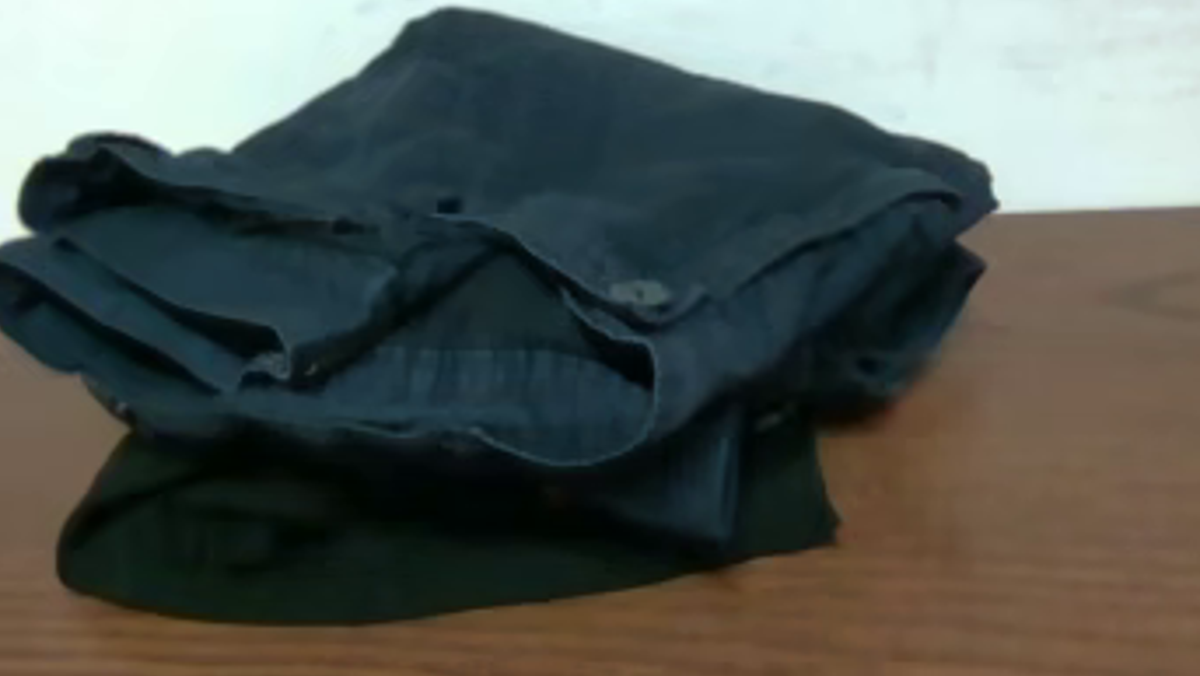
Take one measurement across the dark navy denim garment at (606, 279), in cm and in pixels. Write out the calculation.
True span ≈ 32.0 cm
Edges: (32, 168), (932, 342)
Span in pixels = sqrt((932 - 32)^2 + (342 - 168)^2) = 917 px
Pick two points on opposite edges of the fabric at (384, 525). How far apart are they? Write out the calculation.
True span ≈ 25.6 cm
Edges: (63, 534), (829, 513)
Span in pixels = sqrt((829 - 63)^2 + (534 - 513)^2) = 766 px
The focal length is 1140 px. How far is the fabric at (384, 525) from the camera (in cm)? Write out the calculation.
Distance from the camera = focal length * true span / span in pixels = 1140 * 25.6 / 766 = 38.1 cm
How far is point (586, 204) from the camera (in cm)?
35.6
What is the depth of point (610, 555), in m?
0.375
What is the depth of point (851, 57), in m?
0.564
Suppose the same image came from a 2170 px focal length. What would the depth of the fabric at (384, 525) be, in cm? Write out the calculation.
Distance from the camera = focal length * true span / span in pixels = 2170 * 25.6 / 766 = 72.5 cm
